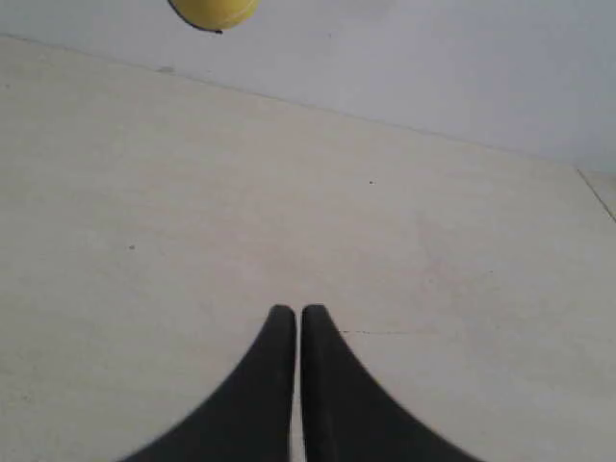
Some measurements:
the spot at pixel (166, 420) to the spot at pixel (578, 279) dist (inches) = 14.5
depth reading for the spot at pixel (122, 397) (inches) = 10.2
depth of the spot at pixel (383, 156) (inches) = 22.2
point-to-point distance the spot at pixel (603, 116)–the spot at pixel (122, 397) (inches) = 25.0
